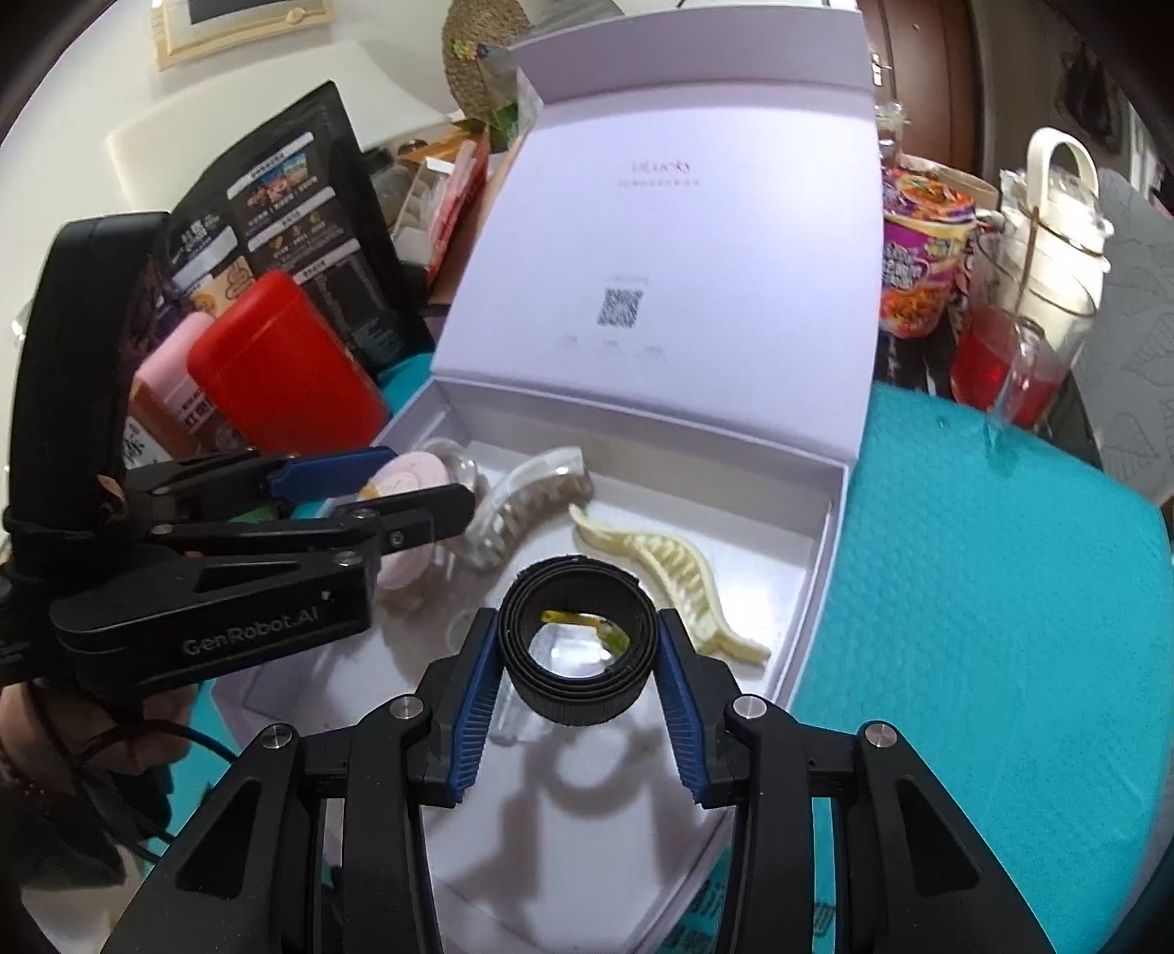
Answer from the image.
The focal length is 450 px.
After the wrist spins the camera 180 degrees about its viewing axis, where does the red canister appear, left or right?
right

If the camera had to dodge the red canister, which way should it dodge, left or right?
right

